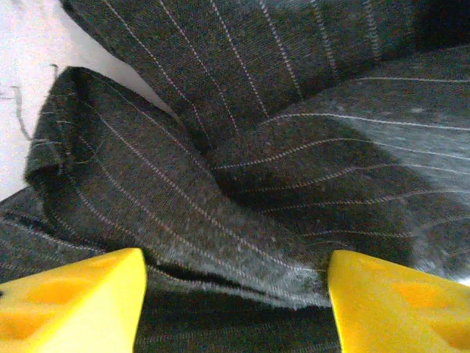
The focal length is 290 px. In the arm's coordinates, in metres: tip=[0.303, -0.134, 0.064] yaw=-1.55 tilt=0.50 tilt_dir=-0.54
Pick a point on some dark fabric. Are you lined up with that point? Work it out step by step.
Dark fabric: pixel (317, 145)
Where the gripper would land: (236, 264)
Offset right in the picture ≈ 0.026 m
Offset up in the picture ≈ 0.039 m
Picture right, in the arm's axes = (cos(yaw), sin(yaw)) = (cos(-1.55), sin(-1.55)) = (0.021, -1.000)
Picture up, in the arm's axes = (-sin(yaw), cos(yaw)) = (1.000, 0.021)
Move = offset right * picture right + offset up * picture up = 0.026 * (0.021, -1.000) + 0.039 * (1.000, 0.021) = (0.040, -0.025) m
Goal = tip + move = (0.303, -0.134) + (0.040, -0.025) = (0.343, -0.159) m
Distance to move = sqrt(0.040^2 + (-0.025)^2) = 0.047 m
Lined up (within 0.02 m)? 0.047 >= 0.02, so no
